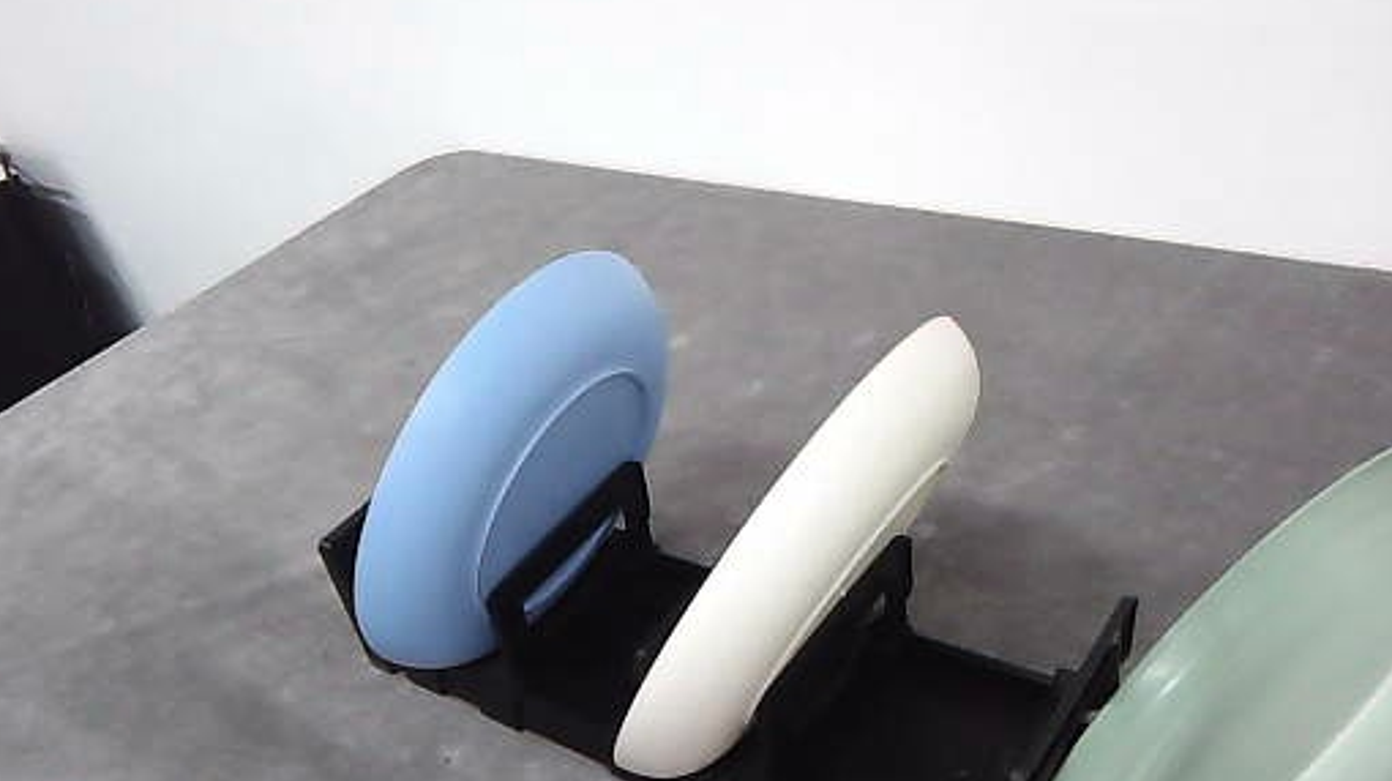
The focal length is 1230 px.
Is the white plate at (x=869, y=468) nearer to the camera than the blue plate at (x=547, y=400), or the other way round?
Checking the blue plate at (x=547, y=400) against the white plate at (x=869, y=468), the one with less depth is the white plate.
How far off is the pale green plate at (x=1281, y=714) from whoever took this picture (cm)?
In this image, the depth of the pale green plate at (x=1281, y=714) is roughly 41.4 cm.
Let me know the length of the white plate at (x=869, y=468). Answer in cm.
The longest visible dimension of the white plate at (x=869, y=468) is 17.6 cm.
